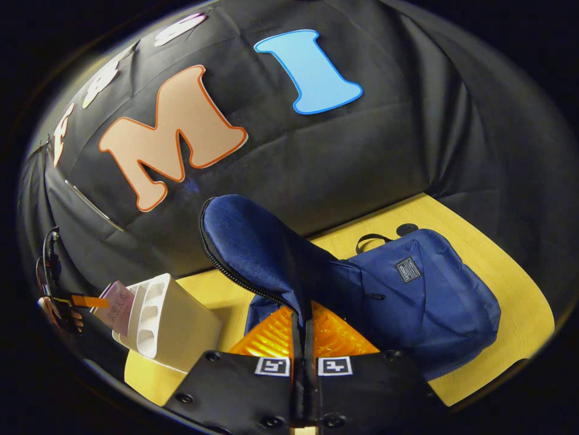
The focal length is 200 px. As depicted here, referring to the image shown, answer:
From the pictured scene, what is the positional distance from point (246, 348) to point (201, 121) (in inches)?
17.76

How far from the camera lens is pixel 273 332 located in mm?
91

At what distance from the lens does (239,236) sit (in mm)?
125

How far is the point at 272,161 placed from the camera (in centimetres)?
42.2

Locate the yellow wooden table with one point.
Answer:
(499, 259)

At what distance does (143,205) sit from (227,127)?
32.8 cm

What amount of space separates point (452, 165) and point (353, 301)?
54.8cm

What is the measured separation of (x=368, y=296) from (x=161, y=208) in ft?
1.74

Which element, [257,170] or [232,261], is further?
[257,170]

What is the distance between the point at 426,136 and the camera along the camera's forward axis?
38.8 centimetres

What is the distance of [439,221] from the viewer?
37.3 cm

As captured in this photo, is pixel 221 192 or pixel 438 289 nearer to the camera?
pixel 438 289

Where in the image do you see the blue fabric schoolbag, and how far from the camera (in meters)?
(433, 290), 0.201 meters

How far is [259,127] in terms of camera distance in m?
0.38

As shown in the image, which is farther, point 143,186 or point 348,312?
point 143,186

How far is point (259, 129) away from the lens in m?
0.38

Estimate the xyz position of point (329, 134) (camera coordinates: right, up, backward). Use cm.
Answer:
(8.6, 21.5, -39.5)

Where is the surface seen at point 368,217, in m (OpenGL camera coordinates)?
(0.228, 0.000, -0.522)

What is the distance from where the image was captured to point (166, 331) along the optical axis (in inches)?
8.67
